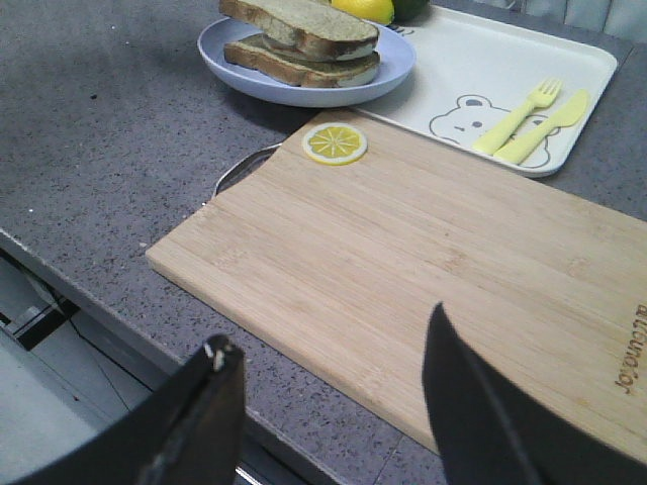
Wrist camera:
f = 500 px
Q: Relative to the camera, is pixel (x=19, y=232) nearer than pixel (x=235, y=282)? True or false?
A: False.
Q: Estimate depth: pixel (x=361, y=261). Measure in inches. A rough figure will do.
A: 14
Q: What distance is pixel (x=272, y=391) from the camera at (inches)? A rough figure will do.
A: 12
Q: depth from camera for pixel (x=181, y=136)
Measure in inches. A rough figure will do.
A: 19
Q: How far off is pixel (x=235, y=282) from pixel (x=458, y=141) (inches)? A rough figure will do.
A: 10
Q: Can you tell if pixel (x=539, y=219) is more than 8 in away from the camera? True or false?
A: True.
